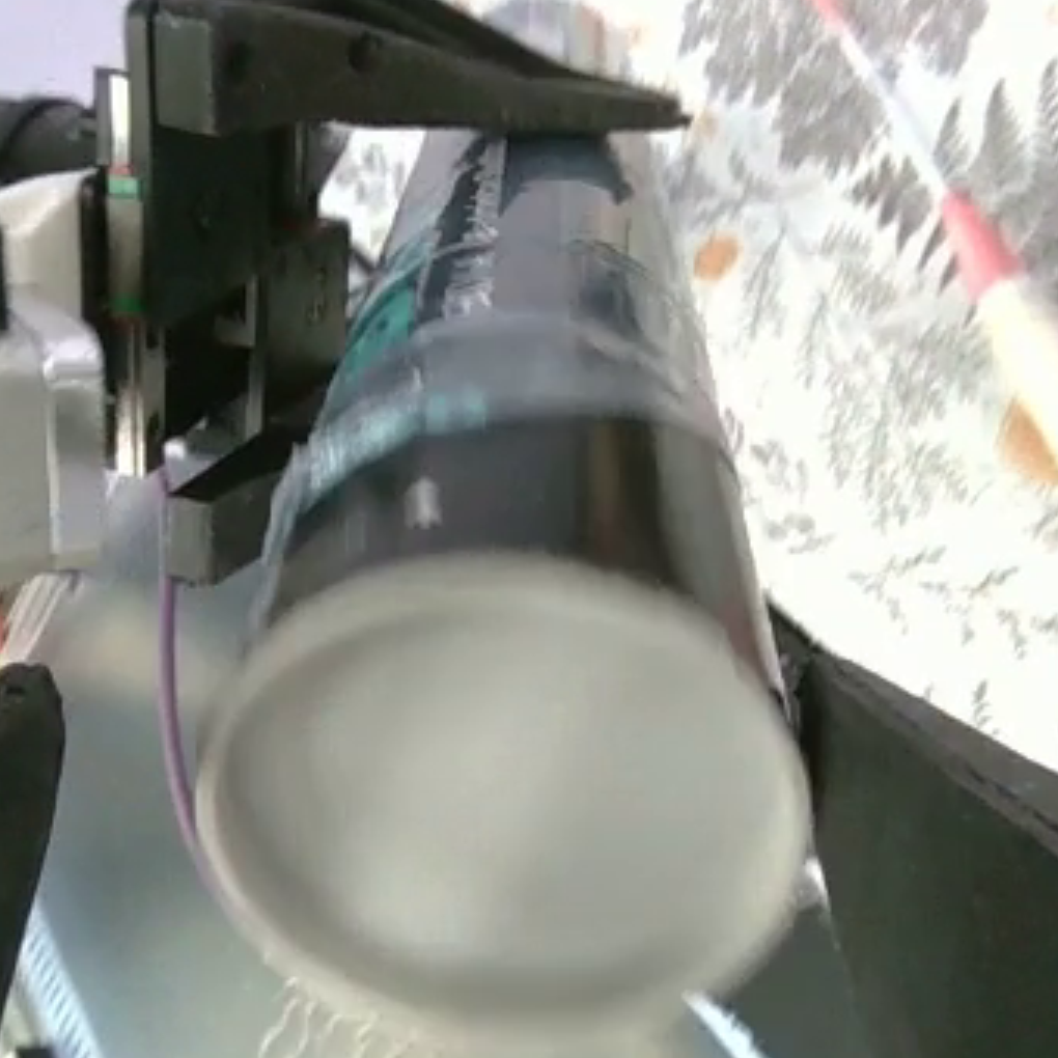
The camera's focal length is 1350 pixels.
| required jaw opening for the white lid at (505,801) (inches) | 2.5 |
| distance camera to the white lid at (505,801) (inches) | 5.6 |
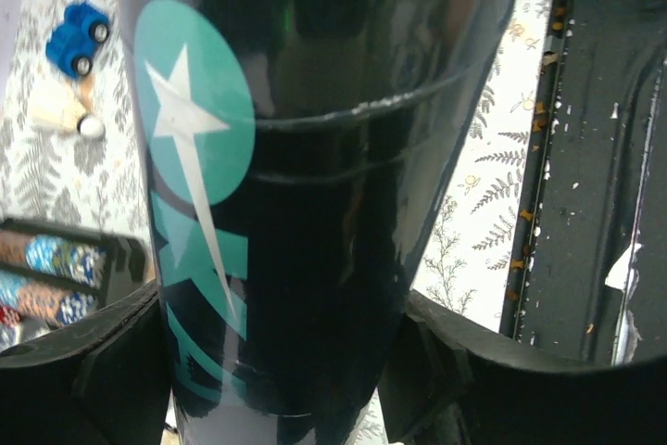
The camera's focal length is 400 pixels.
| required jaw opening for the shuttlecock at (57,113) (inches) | 2.1 |
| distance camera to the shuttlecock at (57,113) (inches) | 19.4 |
